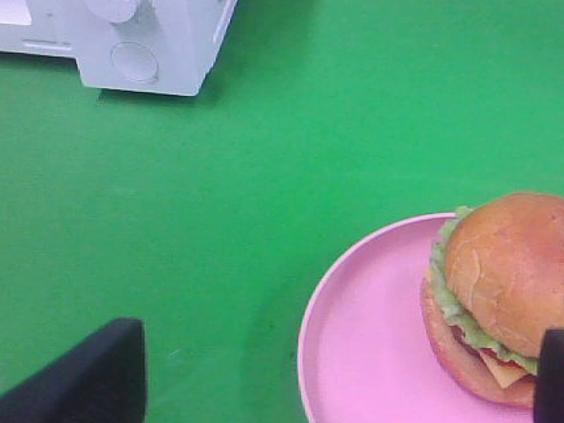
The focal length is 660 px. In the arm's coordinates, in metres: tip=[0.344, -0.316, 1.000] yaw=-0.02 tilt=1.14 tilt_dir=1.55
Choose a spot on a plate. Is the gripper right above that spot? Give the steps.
Plate: pixel (362, 392)
Going straight down, the gripper lands: below the image
Gap right in the image ~ 0.013 m
Gap up in the image ~ 0.120 m
Image right, in the arm's axes = (cos(yaw), sin(yaw)) = (cos(-0.02), sin(-0.02)) = (1.000, -0.020)
Image up, in the arm's axes = (-sin(yaw), cos(yaw)) = (0.020, 1.000)
Move = gap right * image right + gap up * image up = 0.013 * (1.000, -0.020) + 0.120 * (0.020, 1.000) = (0.015, 0.120) m
Goal = tip + move = (0.344, -0.316) + (0.015, 0.120) = (0.359, -0.196) m
Distance to move = sqrt(0.015**2 + 0.120**2) = 0.121 m
Lined up (within 0.02 m)? 0.121 >= 0.02, so no
